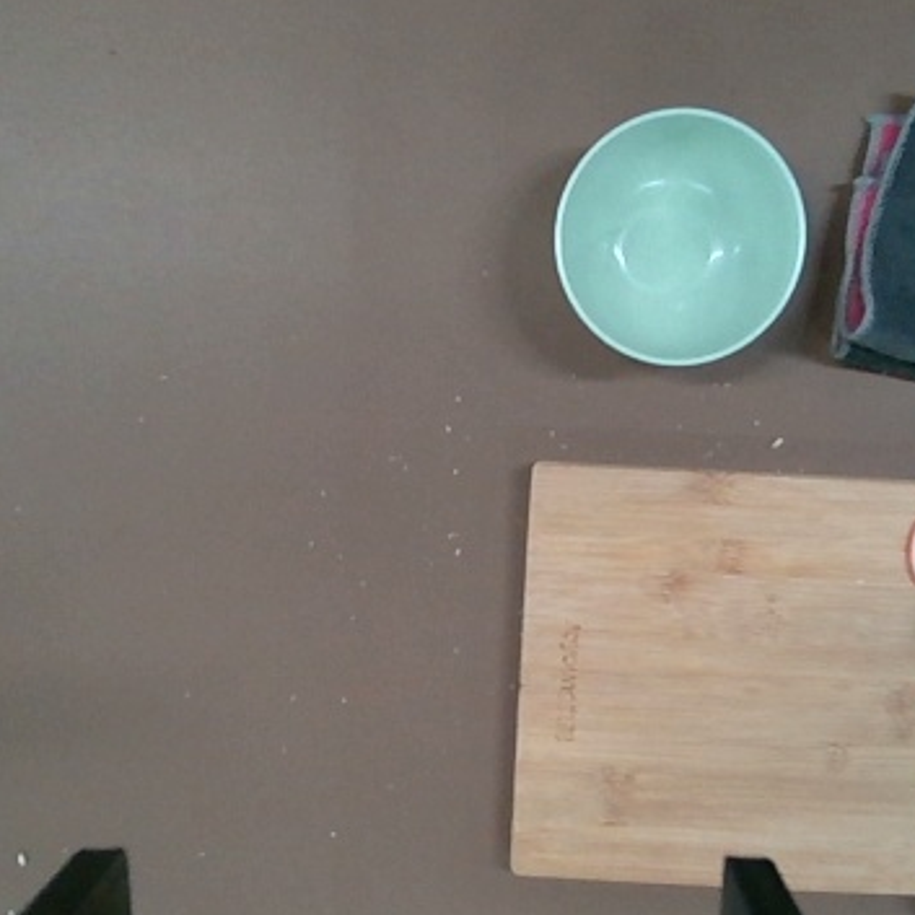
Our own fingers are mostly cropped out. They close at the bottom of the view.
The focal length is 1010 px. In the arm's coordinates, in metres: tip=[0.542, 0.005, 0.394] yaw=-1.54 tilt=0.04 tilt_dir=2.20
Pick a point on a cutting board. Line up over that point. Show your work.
Cutting board: pixel (734, 646)
Spot straight below the gripper: (496, 525)
Error right in the picture ~ 0.130 m
Error up in the picture ~ -0.066 m
Picture right, in the arm's axes = (cos(yaw), sin(yaw)) = (cos(-1.54), sin(-1.54)) = (0.031, -1.000)
Picture up, in the arm's axes = (-sin(yaw), cos(yaw)) = (1.000, 0.031)
Move = error right * picture right + error up * picture up = 0.130 * (0.031, -1.000) + (-0.066) * (1.000, 0.031) = (-0.062, -0.132) m
Goal = tip + move = (0.542, 0.005) + (-0.062, -0.132) = (0.480, -0.127) m
Distance to move = sqrt((-0.062)**2 + (-0.132)**2) = 0.146 m
Lined up before moving (within 0.02 m)? 0.146 >= 0.02, so no
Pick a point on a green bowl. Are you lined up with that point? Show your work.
Green bowl: pixel (683, 219)
Spot straight below the gripper: (496, 525)
Error right in the picture ~ 0.098 m
Error up in the picture ~ 0.160 m
Picture right, in the arm's axes = (cos(yaw), sin(yaw)) = (cos(-1.54), sin(-1.54)) = (0.031, -1.000)
Picture up, in the arm's axes = (-sin(yaw), cos(yaw)) = (1.000, 0.031)
Move = error right * picture right + error up * picture up = 0.098 * (0.031, -1.000) + 0.160 * (1.000, 0.031) = (0.163, -0.093) m
Goal = tip + move = (0.542, 0.005) + (0.163, -0.093) = (0.705, -0.088) m
Distance to move = sqrt(0.163**2 + (-0.093)**2) = 0.188 m
Lined up (within 0.02 m)? 0.188 >= 0.02, so no
